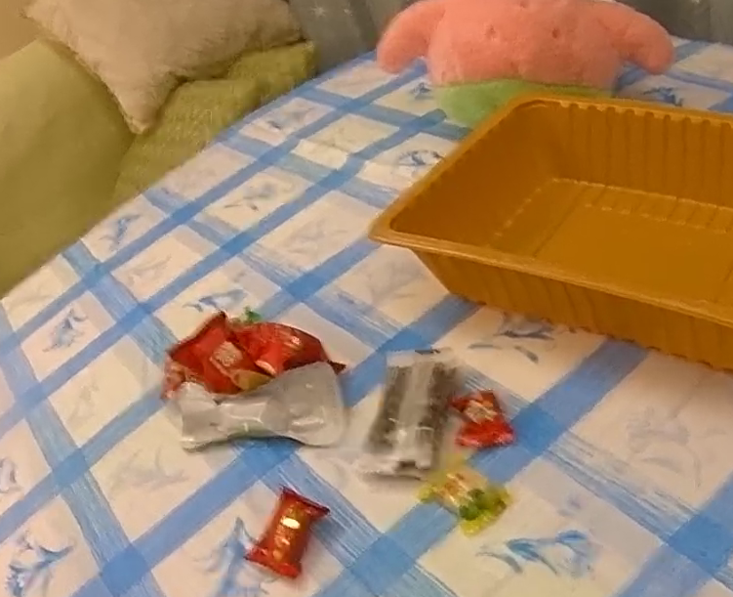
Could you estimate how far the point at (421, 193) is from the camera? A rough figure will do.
49 centimeters from the camera.
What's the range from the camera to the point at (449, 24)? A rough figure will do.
The point at (449, 24) sits about 60 centimeters away.
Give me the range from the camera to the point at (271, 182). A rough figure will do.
It's roughly 73 centimeters from the lens.
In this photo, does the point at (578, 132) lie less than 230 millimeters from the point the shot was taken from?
no
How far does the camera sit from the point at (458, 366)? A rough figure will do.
I'd say 45 centimeters.
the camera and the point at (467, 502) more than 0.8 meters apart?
no
